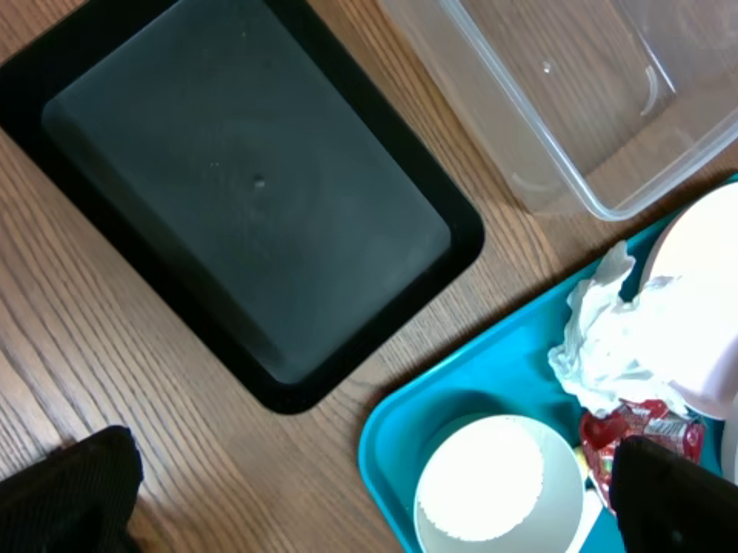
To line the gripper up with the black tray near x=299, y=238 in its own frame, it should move 5 cm to the left and 6 cm down.
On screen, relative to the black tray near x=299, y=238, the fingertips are lower.
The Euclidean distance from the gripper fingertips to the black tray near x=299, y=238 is 27 cm.
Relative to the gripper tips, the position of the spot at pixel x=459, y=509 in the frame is lower.
